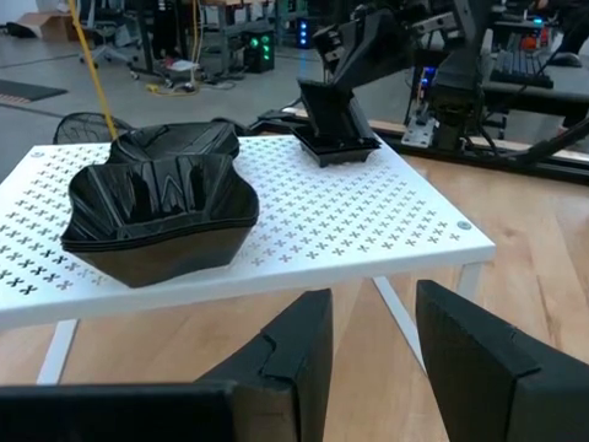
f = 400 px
viewer distance to pixel (187, 107) = 3.6 m
line length pixel (160, 95) to pixel (131, 136) = 3.8 m
pixel (539, 330) distance from viewpoint = 0.4 m
pixel (203, 62) rearward offset from pixel (160, 95) = 0.6 m
camera range to pixel (131, 136) = 0.3 m
